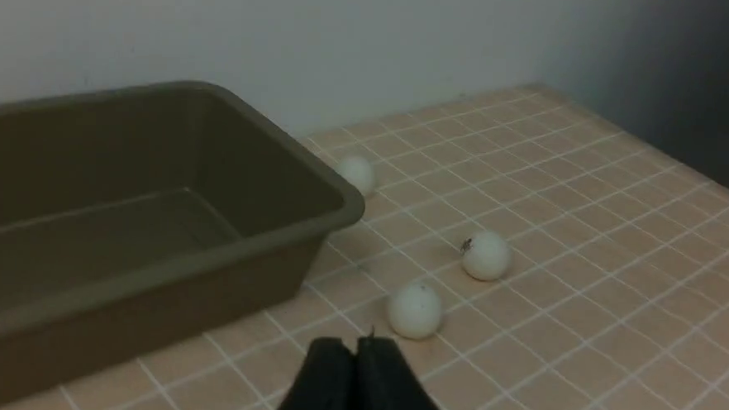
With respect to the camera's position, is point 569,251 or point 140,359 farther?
point 569,251

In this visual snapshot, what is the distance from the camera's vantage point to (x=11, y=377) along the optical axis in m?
0.402

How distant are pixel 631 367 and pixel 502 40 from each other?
1.487 ft

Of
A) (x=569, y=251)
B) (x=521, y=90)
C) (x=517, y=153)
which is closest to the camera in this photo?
(x=569, y=251)

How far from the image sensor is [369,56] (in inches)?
29.99

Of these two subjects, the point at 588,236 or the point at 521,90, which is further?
the point at 521,90

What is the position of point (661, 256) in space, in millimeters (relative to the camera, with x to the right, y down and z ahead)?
(284, 50, 727)

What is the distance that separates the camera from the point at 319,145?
77.1cm

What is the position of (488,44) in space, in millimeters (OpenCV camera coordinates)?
(144, -188, 877)

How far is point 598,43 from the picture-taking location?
3.404 feet

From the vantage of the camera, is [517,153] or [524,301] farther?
[517,153]

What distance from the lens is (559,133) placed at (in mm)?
938

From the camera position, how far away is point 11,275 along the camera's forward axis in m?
0.514

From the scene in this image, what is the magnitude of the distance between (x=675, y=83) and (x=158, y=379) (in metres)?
1.071

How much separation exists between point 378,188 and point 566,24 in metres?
0.397

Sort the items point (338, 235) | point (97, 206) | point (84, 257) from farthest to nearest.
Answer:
point (338, 235) → point (97, 206) → point (84, 257)

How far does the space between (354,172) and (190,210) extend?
0.502 ft

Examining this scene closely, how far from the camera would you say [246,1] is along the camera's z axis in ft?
2.076

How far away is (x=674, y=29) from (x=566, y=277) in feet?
2.176

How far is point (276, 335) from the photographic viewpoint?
52.2cm

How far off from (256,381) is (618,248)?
40.2cm

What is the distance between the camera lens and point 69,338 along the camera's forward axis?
406mm

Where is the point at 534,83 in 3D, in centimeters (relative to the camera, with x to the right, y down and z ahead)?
(22.2, -15.9, 98.8)
